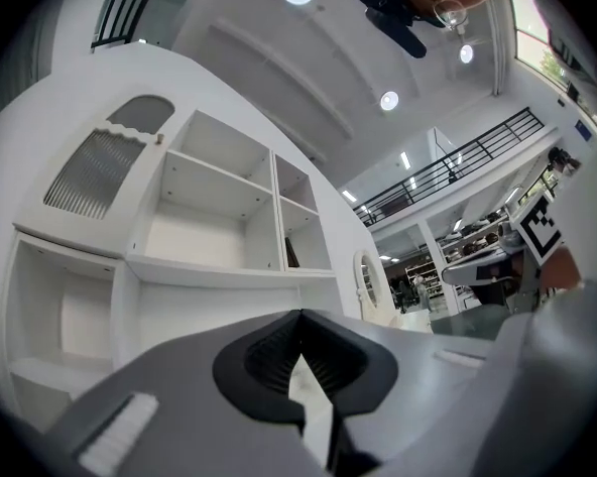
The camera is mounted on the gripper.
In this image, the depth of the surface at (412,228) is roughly 3.81 metres.
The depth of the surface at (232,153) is 0.67 metres.
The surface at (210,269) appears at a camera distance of 0.31 metres.
